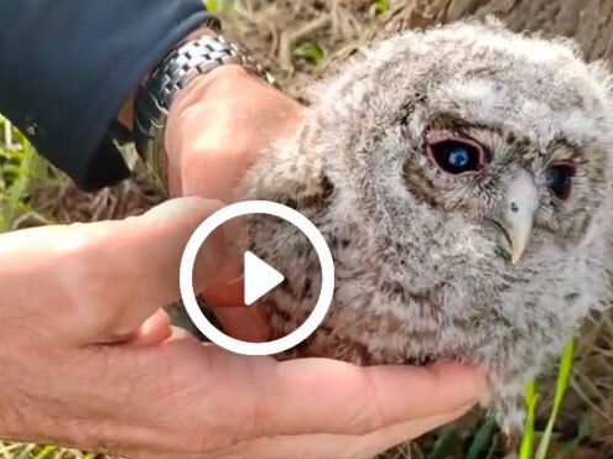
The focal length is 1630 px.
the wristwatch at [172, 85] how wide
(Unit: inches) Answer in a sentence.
For the wristwatch at [172, 85], the width is 1.9 inches.
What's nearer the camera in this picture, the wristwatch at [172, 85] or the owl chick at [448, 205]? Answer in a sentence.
Between the wristwatch at [172, 85] and the owl chick at [448, 205], the one more in the foreground is the owl chick.
